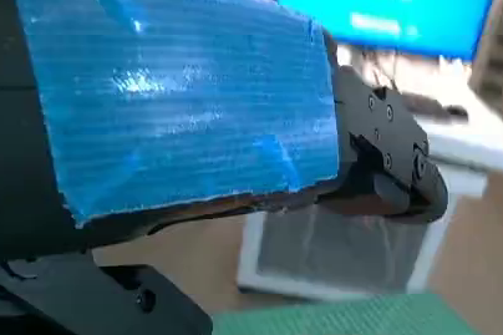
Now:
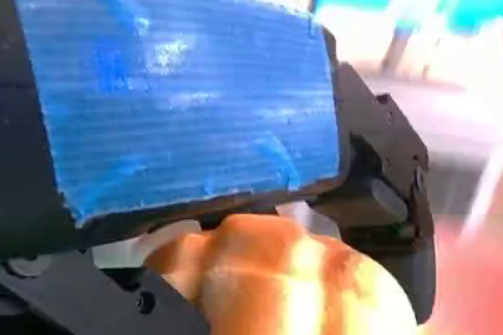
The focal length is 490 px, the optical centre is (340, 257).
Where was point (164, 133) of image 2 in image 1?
on the gripper
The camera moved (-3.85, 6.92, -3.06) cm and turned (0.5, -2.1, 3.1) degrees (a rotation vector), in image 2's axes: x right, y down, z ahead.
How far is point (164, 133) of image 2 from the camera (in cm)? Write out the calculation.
In image 1: it moves with the camera, so can't triangulate
Depth by eye ≈ 6.2 cm
